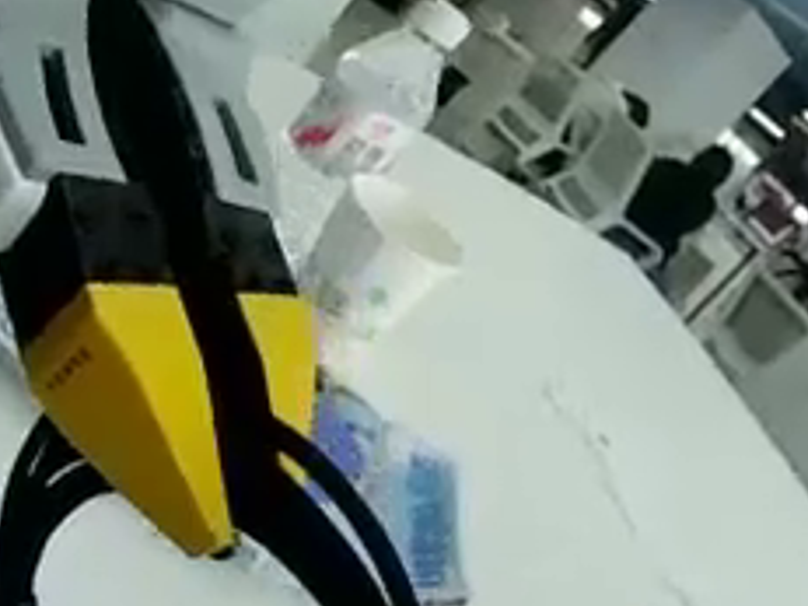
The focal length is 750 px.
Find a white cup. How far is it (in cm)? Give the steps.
Location: (383, 257)
Edges: (322, 229), (406, 313)
Size in pixels = √((406 - 322)² + (313 - 229)²) = 119 px
Real size ≈ 5.8 cm
Depth = focal length × real size / size in pixels = 750 × 5.8 / 119 = 36.6 cm
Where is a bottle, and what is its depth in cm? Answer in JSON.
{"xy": [369, 110], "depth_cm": 37.6}
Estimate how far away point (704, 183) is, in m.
3.051
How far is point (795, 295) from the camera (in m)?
2.286
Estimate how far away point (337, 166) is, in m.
0.390
